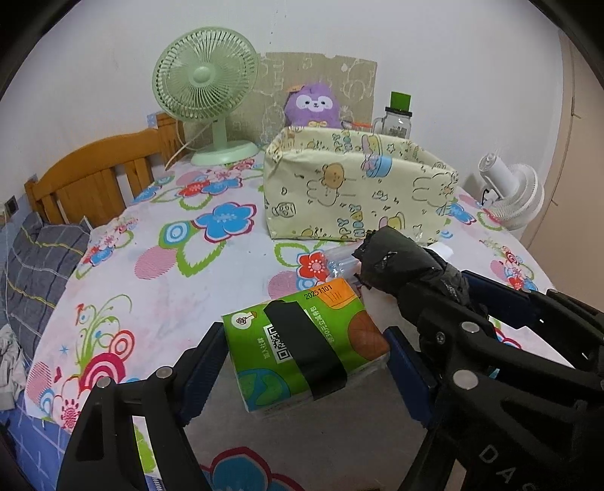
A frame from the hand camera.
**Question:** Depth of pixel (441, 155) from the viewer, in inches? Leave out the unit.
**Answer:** 25.6

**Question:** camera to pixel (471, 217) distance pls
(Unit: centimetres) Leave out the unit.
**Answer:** 32.6

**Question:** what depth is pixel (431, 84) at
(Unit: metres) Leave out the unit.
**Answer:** 0.483

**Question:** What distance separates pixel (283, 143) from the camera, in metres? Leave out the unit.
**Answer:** 0.254

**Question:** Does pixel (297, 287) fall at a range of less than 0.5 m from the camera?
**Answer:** Yes.

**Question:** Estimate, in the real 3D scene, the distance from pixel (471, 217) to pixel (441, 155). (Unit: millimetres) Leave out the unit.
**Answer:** 481

